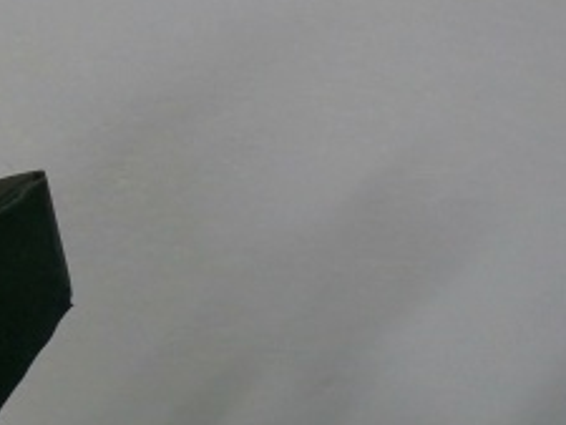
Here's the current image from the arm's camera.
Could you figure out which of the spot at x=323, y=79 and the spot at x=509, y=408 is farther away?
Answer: The spot at x=323, y=79
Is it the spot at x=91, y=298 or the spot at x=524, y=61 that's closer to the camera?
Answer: The spot at x=91, y=298
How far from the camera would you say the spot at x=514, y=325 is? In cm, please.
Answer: 16.8 centimeters
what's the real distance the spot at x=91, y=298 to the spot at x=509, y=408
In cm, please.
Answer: 13.3 centimeters
